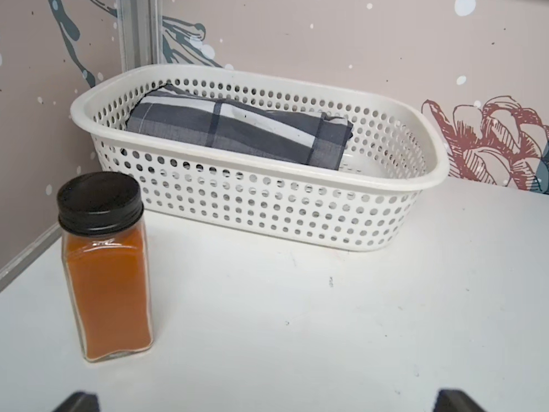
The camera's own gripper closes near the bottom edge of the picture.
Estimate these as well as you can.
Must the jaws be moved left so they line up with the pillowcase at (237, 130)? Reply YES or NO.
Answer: YES
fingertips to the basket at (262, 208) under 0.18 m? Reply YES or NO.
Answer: NO
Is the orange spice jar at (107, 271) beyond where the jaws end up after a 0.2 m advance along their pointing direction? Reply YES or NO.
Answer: NO
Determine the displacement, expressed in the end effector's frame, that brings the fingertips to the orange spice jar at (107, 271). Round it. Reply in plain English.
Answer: Shift 0.09 m left, 0.04 m down and 0.10 m forward.
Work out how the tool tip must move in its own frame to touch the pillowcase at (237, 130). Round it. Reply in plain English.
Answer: In the end effector's own frame, reaching the pillowcase at (237, 130) takes a move of 0.04 m left, 0.04 m down and 0.33 m forward.
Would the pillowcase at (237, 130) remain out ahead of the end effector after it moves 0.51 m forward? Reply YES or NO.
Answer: NO
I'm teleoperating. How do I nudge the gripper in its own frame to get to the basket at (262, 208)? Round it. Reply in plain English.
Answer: Using the gripper's own axes, the move from the fingertips to the basket at (262, 208) is 0.01 m left, 0.07 m down and 0.23 m forward.
